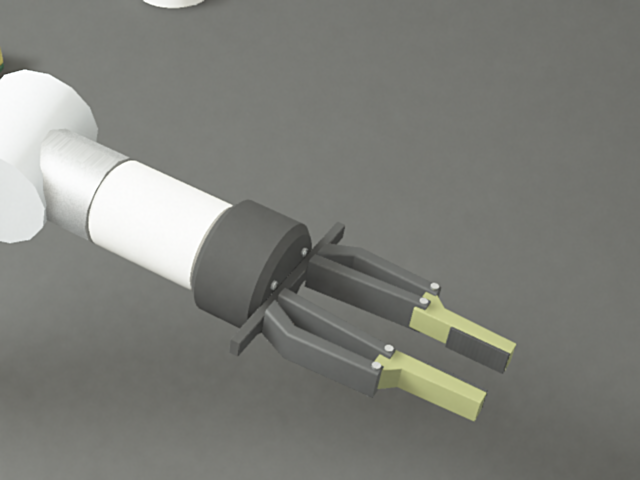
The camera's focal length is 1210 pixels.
[request] How far off is the spot at column 213, row 217 from whoever took this picture in meters?
[reply] Around 0.669 meters.
[request] Quick one: depth of the spot at column 550, row 468 in meters?
[reply] 0.838 meters, roughly.
[request] distance from the spot at column 213, row 217 to the spot at column 193, row 5 in meters?
[reply] About 0.626 meters apart.
[request] Give the depth of the spot at column 71, row 239 relative to the camera. (in meters)
[reply] Approximately 0.993 meters.
[request] Need depth of the spot at column 594, row 183 from the camera. (in meters)
[reply] About 1.059 meters.
[request] Please tell me the depth of the spot at column 193, row 5 as seen from the camera. (in meters)
[reply] About 1.247 meters.
[request] What depth would a depth sensor at the camera report for the spot at column 144, row 151 in meters?
[reply] About 1.076 meters.
[request] Where along the depth axis is the spot at column 126, row 380, counting from the camera in meters?
[reply] Around 0.887 meters.
